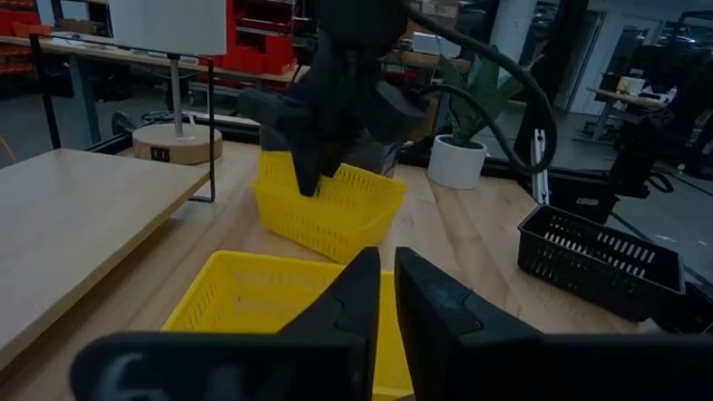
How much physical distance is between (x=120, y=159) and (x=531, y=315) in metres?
0.526

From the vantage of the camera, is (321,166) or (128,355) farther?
(321,166)

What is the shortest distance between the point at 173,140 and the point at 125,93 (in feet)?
12.011

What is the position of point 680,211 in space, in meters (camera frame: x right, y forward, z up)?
(2.627, 2.923, -0.059)

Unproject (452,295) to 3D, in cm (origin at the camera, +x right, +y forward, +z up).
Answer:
(1.9, 7.4, -1.9)

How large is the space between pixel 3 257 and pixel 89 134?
2891 millimetres

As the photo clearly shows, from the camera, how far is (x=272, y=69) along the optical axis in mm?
2010

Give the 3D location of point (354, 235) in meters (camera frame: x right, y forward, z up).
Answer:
(-0.005, 0.376, -0.033)

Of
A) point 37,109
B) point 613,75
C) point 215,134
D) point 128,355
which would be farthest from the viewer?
point 613,75

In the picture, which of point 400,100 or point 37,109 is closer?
point 400,100

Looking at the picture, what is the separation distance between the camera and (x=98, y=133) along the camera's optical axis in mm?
2597

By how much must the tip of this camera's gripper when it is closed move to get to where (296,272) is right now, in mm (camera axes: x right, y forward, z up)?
(-60, 178, -36)

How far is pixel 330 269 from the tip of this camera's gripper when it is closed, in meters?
0.183

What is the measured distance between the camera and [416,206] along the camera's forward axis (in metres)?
0.564

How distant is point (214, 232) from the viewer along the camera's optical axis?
42.2 cm

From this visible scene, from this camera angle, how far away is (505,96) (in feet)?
1.840

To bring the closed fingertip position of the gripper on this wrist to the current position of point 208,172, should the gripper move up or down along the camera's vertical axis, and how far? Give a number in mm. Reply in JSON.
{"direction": "up", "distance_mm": 61}

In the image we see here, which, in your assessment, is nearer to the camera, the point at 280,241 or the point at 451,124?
the point at 280,241

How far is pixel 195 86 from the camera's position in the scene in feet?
7.969

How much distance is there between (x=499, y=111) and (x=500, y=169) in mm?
188

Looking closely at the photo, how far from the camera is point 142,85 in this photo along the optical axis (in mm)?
3735

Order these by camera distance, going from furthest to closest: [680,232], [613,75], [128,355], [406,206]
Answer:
[613,75] > [680,232] > [406,206] > [128,355]

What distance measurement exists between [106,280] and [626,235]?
0.585 meters

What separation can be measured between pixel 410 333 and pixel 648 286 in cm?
37.8

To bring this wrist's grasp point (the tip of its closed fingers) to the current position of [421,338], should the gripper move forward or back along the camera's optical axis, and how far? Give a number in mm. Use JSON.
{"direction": "back", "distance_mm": 31}

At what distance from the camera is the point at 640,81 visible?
10.510 feet

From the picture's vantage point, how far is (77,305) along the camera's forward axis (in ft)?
0.963
